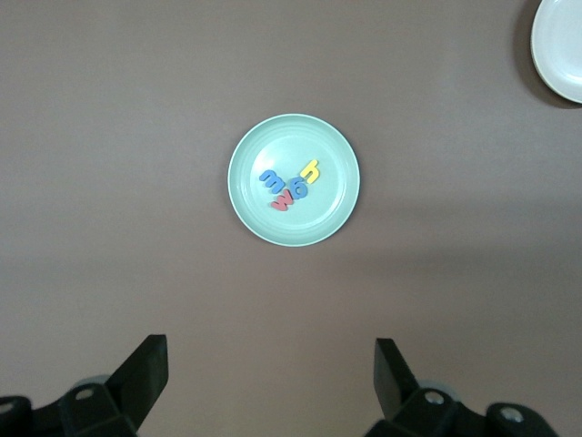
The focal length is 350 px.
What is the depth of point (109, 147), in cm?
55.6
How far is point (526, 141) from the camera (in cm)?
54.2
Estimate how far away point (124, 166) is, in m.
0.56
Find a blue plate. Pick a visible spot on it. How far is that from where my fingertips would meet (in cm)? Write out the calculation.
Where the fingertips would meet: at (271, 355), depth ≈ 16.4 cm
Blue plate: at (314, 199), depth ≈ 55.6 cm
Forward = object depth - fingertip depth = 55.6 - 16.4 = 39.2 cm
Right of the fingertips ≈ 4.2 cm
Down from the fingertips ≈ -9.8 cm
Straight-line distance = sqrt(forward^2 + right^2 + down^2) = sqrt(39.2^2 + 4.2^2 + (-9.8)^2) = 40.6 cm
